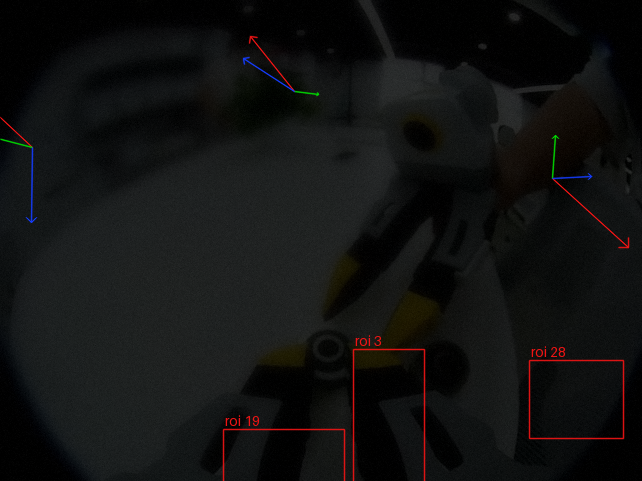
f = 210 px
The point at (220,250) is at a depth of 0.23m.
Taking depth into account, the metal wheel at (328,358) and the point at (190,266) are 0.19m apart.
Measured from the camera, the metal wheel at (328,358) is 0.12m away.
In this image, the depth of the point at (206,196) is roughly 0.37m.
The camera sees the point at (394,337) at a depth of 0.11m.
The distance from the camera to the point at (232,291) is 0.18m.
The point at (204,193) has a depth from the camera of 0.39m.
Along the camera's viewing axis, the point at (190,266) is 0.21m out.
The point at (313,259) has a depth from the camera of 0.22m.
